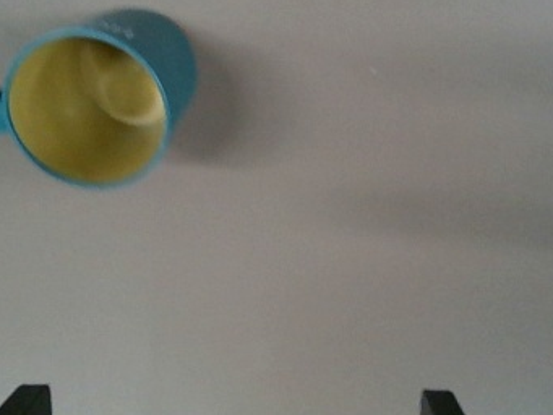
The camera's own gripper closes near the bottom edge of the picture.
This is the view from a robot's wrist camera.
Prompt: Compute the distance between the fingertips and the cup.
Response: Estimated at 28.2 cm.

